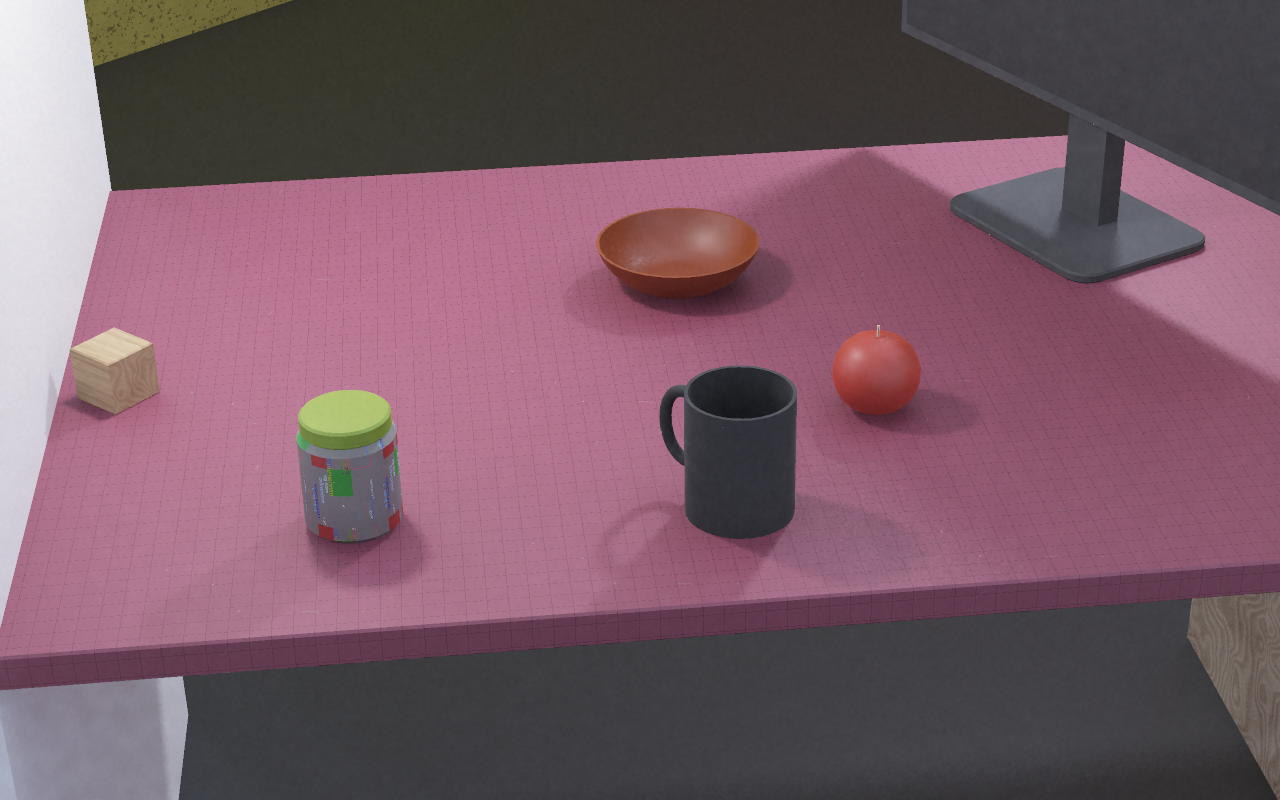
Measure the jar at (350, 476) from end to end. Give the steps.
Physical size ≈ 11.9 cm
Edge pixels: (341, 390), (358, 542)
Apparent size = sqrt((358 - 341)^2 + (542 - 390)^2) = 153 px
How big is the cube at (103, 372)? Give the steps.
Physical size ≈ 7.0 cm
Edge pixels: (74, 378), (155, 364)
Apparent size = sqrt((155 - 74)^2 + (378 - 364)^2) = 82 px
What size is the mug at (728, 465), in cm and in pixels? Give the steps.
Physical size ≈ 13.6 cm
Edge pixels: (728, 366), (728, 537)
Apparent size = 537 - 366 = 171 px
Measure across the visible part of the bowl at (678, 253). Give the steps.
Physical size ≈ 14.9 cm
Edge pixels: (599, 253), (755, 253)
Apparent size = 755 - 599 = 156 px
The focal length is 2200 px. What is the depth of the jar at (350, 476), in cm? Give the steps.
Distance from the camera = focal length * physical size / apparent size = 2200 * 11.9 / 153 = 171.1 cm
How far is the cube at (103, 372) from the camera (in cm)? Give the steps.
Distance from the camera = focal length * physical size / apparent size = 2200 * 7.0 / 82 = 187.8 cm
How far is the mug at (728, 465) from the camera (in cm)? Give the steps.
Distance from the camera = focal length * physical size / apparent size = 2200 * 13.6 / 171 = 175.0 cm
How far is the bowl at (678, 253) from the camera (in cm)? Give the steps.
Distance from the camera = focal length * physical size / apparent size = 2200 * 14.9 / 156 = 210.1 cm
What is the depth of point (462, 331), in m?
2.028
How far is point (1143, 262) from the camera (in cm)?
211.2
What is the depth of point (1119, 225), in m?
2.180
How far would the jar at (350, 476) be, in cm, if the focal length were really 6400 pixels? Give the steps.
Distance from the camera = focal length * physical size / apparent size = 6400 * 11.9 / 153 = 497.8 cm
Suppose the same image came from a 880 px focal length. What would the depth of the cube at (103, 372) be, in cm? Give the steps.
Distance from the camera = focal length * physical size / apparent size = 880 * 7.0 / 82 = 75.1 cm
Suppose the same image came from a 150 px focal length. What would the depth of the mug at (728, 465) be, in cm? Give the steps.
Distance from the camera = focal length * physical size / apparent size = 150 * 13.6 / 171 = 11.9 cm
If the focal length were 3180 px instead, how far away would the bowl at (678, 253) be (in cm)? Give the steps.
Distance from the camera = focal length * physical size / apparent size = 3180 * 14.9 / 156 = 303.7 cm
